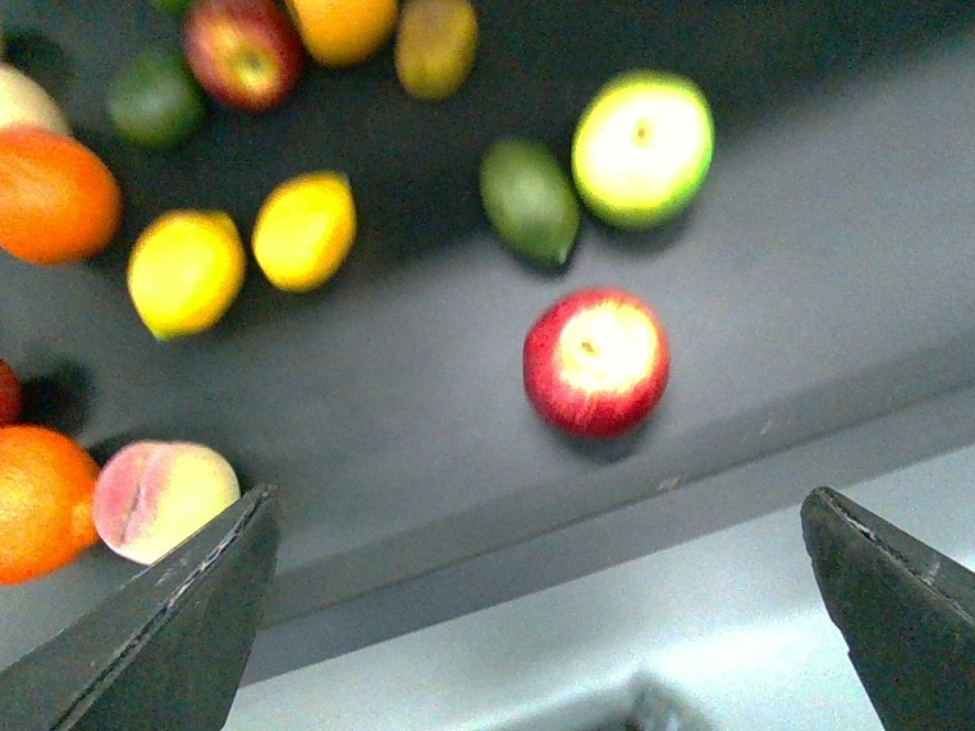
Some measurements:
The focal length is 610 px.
Of the two ends of the x-interval covering the lemon and the glossy red apple, which, right or left, is set by the glossy red apple?

right

Exchanging the lemon with the glossy red apple, does the lemon travel toward the image's left or right side?

right

